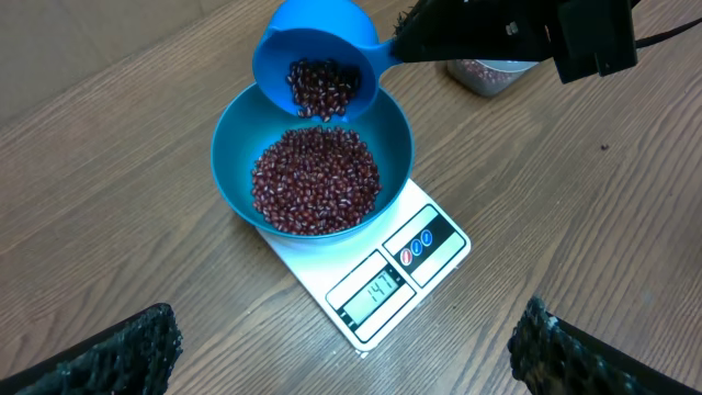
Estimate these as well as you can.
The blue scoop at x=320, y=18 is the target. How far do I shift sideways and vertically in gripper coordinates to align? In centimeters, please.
Left 1.8 cm and up 7.6 cm.
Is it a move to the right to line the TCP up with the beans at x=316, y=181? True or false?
False.
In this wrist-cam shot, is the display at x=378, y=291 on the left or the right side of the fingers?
Right.
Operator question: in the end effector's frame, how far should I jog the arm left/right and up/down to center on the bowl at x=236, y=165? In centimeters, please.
Left 10.6 cm and down 4.3 cm.
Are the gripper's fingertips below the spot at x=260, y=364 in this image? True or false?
False.
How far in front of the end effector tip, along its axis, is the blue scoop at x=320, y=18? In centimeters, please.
16.1 cm.
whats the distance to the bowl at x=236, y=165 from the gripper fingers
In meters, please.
0.259 m.
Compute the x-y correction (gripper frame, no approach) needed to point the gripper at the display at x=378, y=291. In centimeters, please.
Right 2.4 cm and down 14.9 cm.
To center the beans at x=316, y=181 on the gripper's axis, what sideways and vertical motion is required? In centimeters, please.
Left 3.4 cm and down 5.9 cm.
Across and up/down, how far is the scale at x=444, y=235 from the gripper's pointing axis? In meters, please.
Right 0.091 m and down 0.115 m.
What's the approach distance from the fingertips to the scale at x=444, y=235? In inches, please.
9.1 in.
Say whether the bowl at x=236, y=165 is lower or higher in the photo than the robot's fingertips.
Higher.
